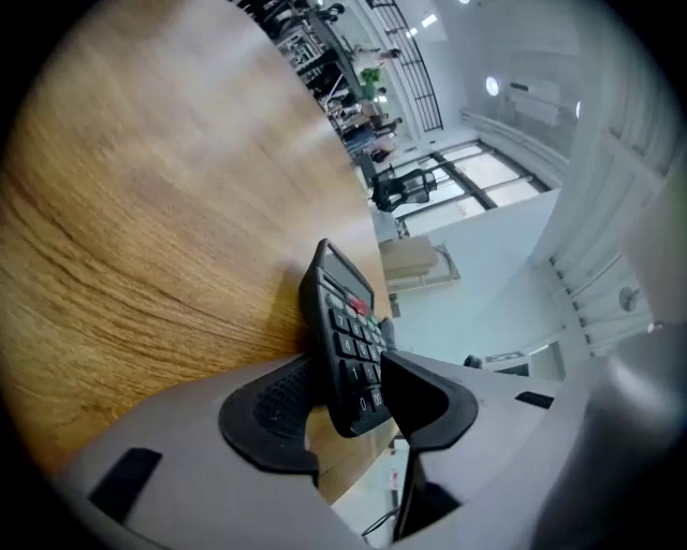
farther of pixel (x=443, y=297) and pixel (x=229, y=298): pixel (x=443, y=297)
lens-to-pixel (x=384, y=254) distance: 261 cm
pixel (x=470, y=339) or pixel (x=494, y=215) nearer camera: pixel (x=470, y=339)
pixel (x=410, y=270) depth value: 239 cm
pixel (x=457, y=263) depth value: 230 cm
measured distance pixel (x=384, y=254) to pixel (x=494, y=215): 221 cm
